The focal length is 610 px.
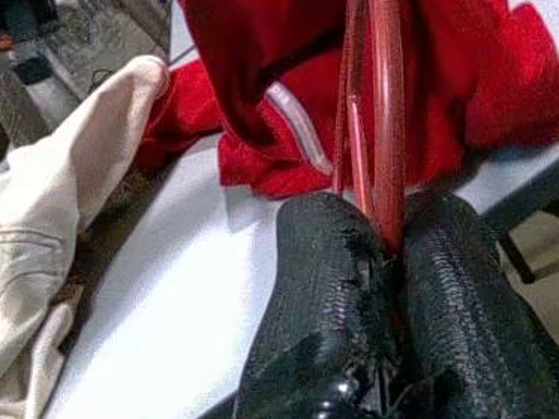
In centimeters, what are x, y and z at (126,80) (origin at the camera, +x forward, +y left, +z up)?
(50.6, 12.7, 10.8)

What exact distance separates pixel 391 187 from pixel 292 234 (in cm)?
1.4

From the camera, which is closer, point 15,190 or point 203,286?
point 203,286

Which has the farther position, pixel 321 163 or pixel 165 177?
pixel 165 177

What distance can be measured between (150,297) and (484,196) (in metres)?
0.205

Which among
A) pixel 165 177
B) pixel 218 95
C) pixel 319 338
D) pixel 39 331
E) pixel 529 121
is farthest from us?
pixel 165 177

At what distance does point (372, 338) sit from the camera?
2.41 inches

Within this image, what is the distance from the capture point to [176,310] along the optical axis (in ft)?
1.090

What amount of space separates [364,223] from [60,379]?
1.069 feet

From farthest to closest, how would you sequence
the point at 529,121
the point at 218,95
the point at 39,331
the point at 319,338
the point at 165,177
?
the point at 165,177, the point at 39,331, the point at 218,95, the point at 529,121, the point at 319,338

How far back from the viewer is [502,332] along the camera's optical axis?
0.198 feet

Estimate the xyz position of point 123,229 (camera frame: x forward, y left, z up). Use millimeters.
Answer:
(484, 121, -15)

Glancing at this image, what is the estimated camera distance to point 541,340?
6.4 cm

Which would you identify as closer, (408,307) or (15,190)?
(408,307)

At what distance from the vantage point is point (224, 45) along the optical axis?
29.9cm

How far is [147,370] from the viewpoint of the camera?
305mm

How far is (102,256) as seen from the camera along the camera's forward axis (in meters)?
0.467

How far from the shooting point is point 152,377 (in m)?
0.298

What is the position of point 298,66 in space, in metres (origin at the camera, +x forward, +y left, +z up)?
(0.314, -0.010, 0.075)

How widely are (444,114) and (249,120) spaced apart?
0.395 ft

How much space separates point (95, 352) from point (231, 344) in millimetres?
112

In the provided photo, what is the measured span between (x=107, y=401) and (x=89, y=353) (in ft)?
0.187

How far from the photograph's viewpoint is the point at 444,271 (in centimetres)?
6.9
